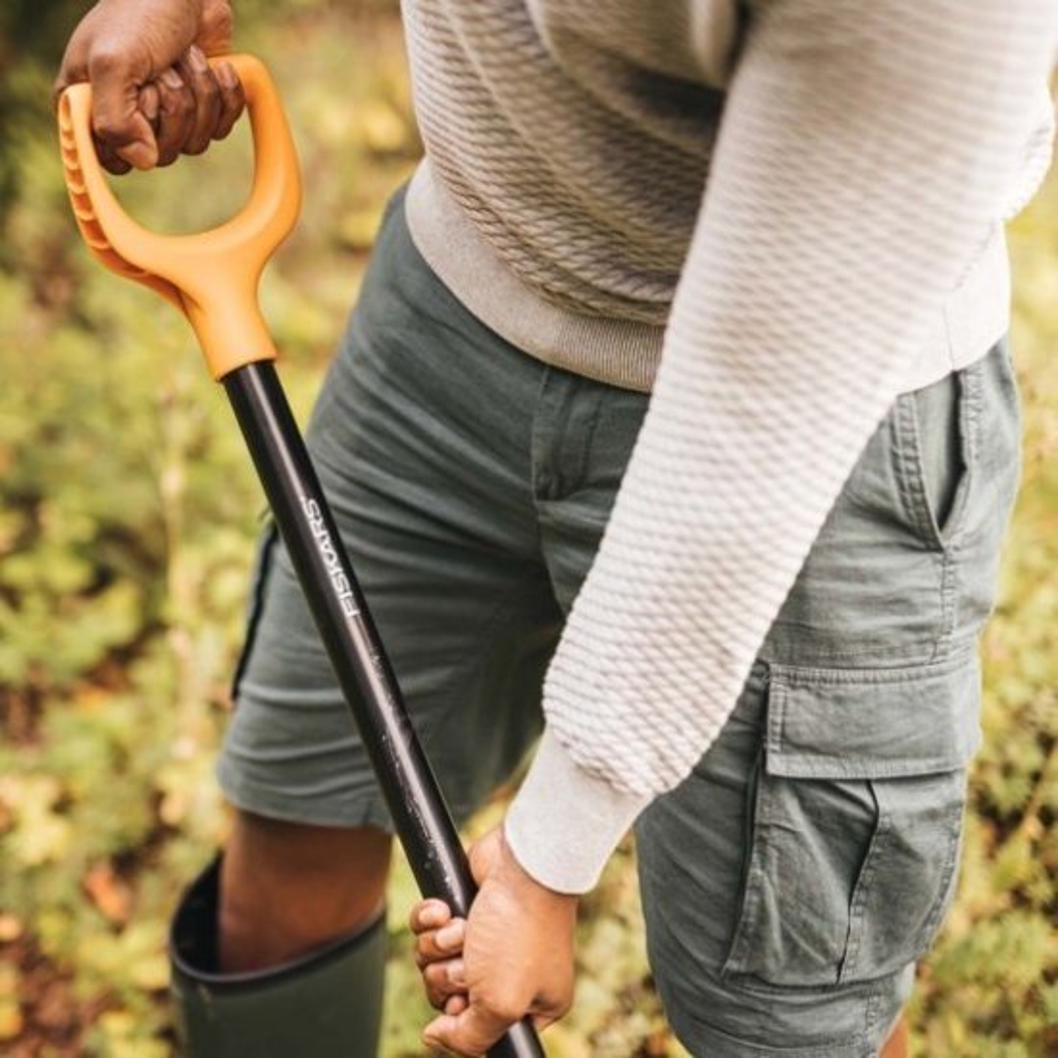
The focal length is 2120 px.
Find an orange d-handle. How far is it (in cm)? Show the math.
Pixel: (201, 256)
Opposite edges: (89, 87), (274, 356)
Apparent span = sqrt((274 - 89)^2 + (356 - 87)^2) = 326 px
Physical span: about 22.4 cm
Depth = focal length * physical span / apparent span = 2120 * 22.4 / 326 = 145.7 cm
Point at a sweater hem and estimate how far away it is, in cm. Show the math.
Pixel: (643, 343)
Opposite edges: (441, 279), (1001, 337)
Apparent span = sqrt((1001 - 441)^2 + (337 - 279)^2) = 563 px
Physical span: about 35.3 cm
Depth = focal length * physical span / apparent span = 2120 * 35.3 / 563 = 132.9 cm
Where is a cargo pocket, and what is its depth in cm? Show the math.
Pixel: (855, 822)
Opposite edges: (797, 987), (905, 668)
Apparent span = sqrt((905 - 797)^2 + (987 - 668)^2) = 337 px
Physical span: about 21.4 cm
Depth = focal length * physical span / apparent span = 2120 * 21.4 / 337 = 134.6 cm
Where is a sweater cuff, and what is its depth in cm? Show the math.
Pixel: (566, 820)
Opposite edges: (549, 730), (572, 891)
Apparent span = sqrt((572 - 549)^2 + (891 - 730)^2) = 163 px
Physical span: about 9.5 cm
Depth = focal length * physical span / apparent span = 2120 * 9.5 / 163 = 123.6 cm
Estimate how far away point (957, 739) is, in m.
1.352
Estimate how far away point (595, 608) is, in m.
1.179
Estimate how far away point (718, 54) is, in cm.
105.5
